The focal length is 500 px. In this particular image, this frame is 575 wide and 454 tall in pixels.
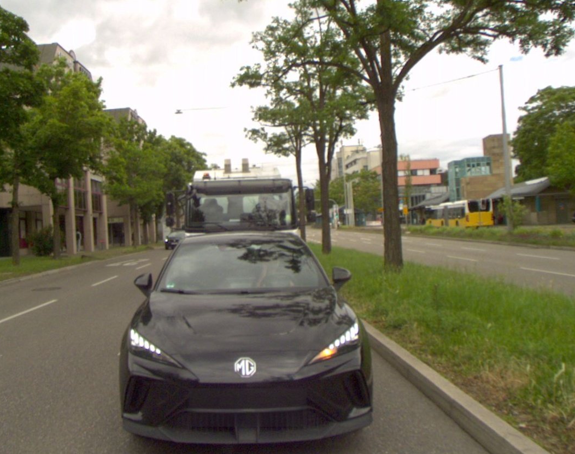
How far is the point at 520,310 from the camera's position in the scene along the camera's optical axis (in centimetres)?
687

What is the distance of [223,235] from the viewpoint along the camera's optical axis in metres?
9.09

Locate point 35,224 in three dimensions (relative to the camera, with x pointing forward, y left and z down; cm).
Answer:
(3575, 1946, -18)

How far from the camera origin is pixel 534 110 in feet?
160

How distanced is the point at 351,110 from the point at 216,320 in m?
15.6

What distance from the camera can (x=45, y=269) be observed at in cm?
1918

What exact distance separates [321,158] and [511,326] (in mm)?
15003

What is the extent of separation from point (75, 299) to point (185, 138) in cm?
5982

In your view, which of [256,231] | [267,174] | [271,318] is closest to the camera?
[271,318]

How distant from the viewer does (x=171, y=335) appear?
346cm

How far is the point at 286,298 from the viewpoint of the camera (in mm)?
5124

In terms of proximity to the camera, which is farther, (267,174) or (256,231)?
(267,174)

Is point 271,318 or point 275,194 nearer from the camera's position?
point 271,318

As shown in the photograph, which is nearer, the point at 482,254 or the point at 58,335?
the point at 58,335

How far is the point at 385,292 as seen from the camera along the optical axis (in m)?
9.51

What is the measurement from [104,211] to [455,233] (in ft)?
95.4

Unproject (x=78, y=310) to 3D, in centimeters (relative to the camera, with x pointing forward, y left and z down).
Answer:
(1055, 473, 185)

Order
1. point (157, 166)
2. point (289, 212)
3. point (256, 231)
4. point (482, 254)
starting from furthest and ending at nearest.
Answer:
point (157, 166) → point (482, 254) → point (289, 212) → point (256, 231)

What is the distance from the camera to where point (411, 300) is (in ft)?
27.7

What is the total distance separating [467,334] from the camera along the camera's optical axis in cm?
606

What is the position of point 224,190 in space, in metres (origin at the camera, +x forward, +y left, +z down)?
(9.35, 1.29, -0.68)

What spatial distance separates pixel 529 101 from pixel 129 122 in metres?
38.1

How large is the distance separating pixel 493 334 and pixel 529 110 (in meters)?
47.6
